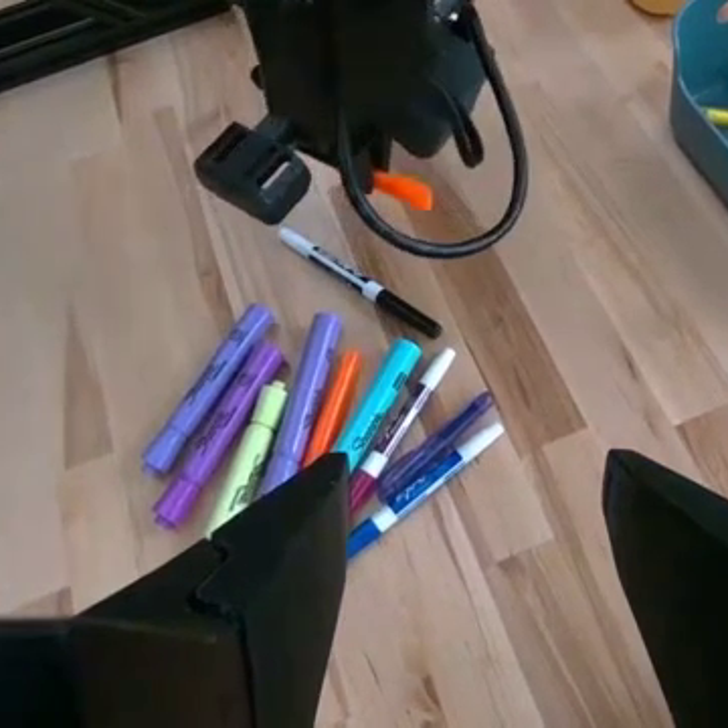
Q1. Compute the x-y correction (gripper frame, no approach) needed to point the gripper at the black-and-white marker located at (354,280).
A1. 5.5 cm left; 4.2 cm down.

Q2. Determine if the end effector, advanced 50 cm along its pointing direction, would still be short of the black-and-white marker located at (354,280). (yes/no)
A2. No.

